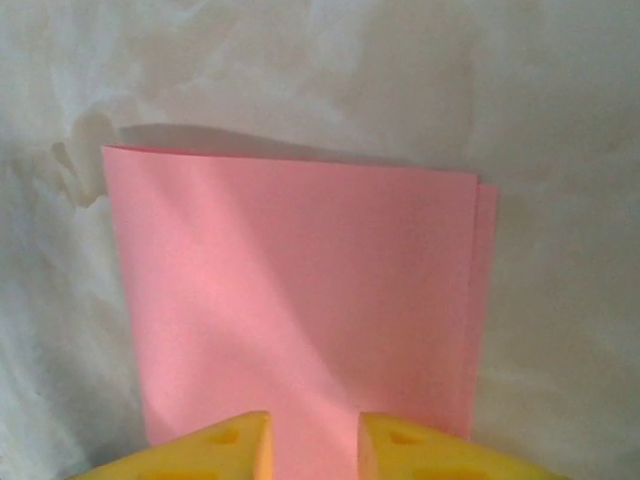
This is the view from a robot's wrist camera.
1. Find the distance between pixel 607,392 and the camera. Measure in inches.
2.7 inches
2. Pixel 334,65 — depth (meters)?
0.084 meters
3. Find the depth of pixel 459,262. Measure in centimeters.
7.8 centimeters
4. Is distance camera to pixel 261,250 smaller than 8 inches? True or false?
true
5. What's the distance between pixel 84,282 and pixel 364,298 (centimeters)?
11.2 centimeters
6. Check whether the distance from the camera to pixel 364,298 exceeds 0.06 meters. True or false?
true
